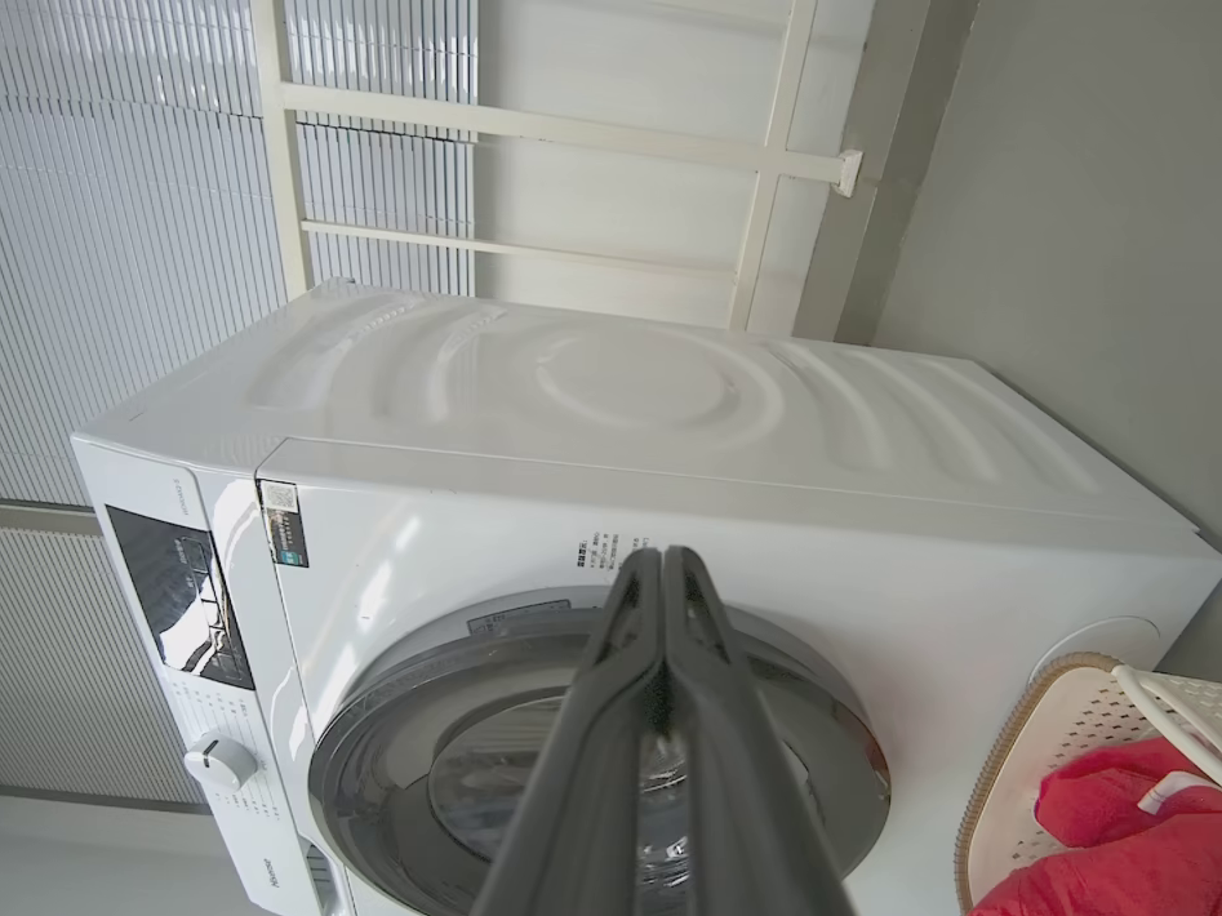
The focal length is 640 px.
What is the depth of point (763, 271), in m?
1.24
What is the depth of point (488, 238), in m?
1.21
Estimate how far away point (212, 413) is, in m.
0.44
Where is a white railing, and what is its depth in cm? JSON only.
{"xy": [767, 159], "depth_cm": 108.7}
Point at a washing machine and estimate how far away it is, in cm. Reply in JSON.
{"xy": [382, 485], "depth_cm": 40.4}
